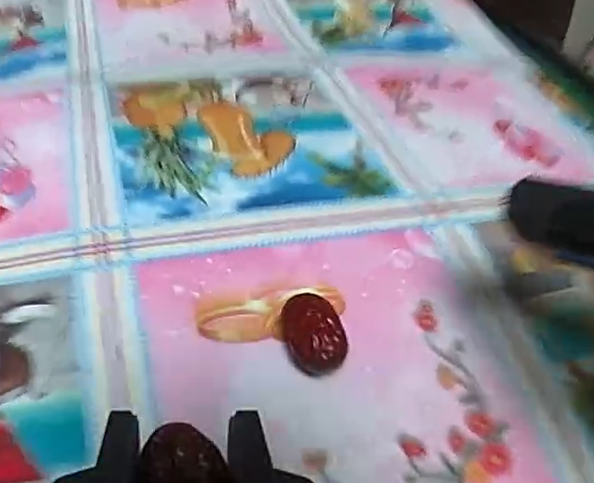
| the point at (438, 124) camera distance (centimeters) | 31.1 |
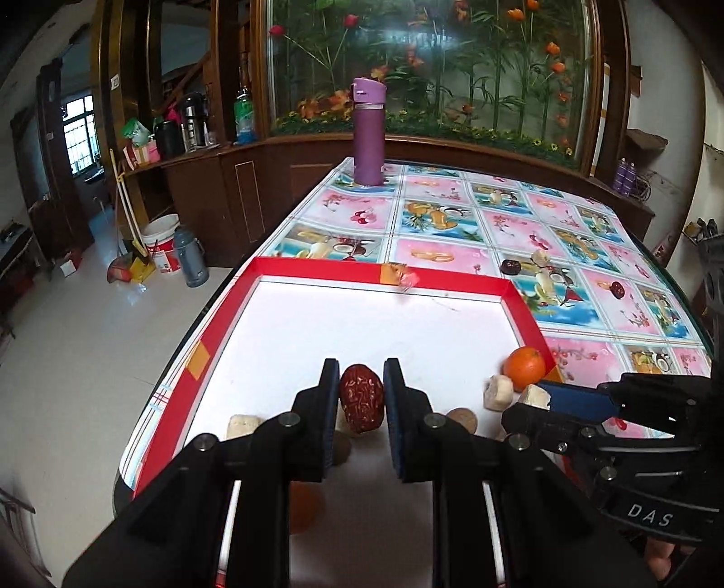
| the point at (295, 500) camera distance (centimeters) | 10.5 |
